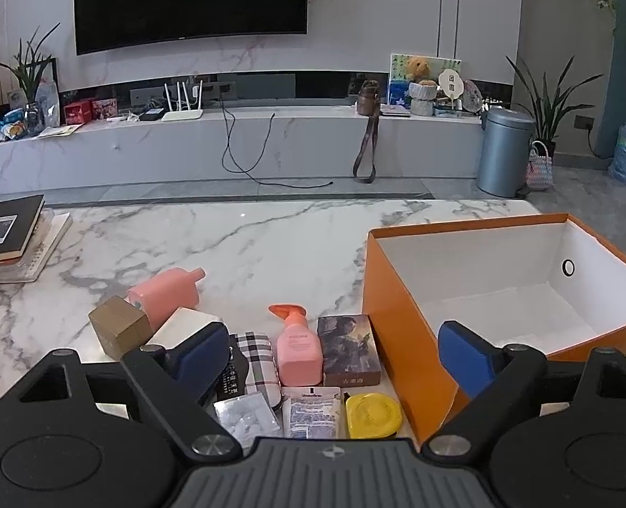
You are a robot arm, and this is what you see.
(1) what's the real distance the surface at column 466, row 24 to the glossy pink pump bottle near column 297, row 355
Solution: 2.04 m
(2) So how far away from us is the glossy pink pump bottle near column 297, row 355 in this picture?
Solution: 0.37 m
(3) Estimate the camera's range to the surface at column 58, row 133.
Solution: 1.72 m
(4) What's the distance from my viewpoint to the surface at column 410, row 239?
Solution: 0.44 m
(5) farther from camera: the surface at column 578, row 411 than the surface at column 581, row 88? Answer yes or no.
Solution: No
